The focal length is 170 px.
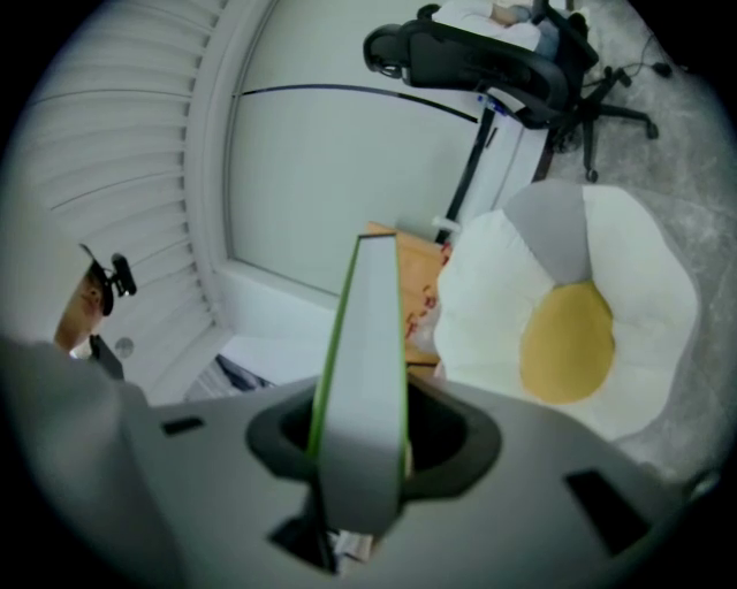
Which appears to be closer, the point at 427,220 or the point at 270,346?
the point at 427,220

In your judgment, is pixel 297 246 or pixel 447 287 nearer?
pixel 447 287

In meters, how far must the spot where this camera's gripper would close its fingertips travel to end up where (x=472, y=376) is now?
0.626

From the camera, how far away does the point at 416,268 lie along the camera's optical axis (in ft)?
3.718

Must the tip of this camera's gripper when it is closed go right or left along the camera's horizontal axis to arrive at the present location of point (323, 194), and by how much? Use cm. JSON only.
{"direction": "left", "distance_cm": 38.9}

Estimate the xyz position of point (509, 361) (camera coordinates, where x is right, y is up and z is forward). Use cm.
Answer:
(49.0, -26.1, 51.2)

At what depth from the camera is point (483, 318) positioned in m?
0.591

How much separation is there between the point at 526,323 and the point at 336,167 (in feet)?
4.747

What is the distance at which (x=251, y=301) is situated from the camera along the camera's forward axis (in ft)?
5.617

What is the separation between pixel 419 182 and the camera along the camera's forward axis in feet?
3.537

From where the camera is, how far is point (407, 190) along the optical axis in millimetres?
1122

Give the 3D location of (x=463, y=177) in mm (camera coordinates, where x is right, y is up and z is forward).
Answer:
(613, 768, 1001)

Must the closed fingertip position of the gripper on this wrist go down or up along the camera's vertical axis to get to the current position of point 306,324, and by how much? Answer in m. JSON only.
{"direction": "down", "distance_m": 0.310}

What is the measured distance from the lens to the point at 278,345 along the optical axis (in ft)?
6.672

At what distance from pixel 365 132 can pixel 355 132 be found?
74 millimetres

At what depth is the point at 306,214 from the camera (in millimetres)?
1335

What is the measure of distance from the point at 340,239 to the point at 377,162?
65.6 cm

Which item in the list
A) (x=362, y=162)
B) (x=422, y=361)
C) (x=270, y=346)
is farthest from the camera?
(x=270, y=346)

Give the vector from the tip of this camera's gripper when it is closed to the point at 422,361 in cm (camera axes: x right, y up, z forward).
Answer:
(37.4, -49.9, 114.6)

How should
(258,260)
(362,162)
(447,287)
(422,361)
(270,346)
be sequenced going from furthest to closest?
(270,346), (258,260), (422,361), (362,162), (447,287)

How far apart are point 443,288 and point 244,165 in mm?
1896

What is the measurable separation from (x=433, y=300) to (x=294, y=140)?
1.545 meters

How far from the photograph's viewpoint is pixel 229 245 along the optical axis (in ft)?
5.289

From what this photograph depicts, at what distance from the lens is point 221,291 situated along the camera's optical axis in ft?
5.777

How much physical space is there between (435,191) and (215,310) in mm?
2770

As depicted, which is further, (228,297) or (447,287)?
(228,297)

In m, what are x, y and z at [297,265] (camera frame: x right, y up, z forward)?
(-0.741, 0.239, 1.611)
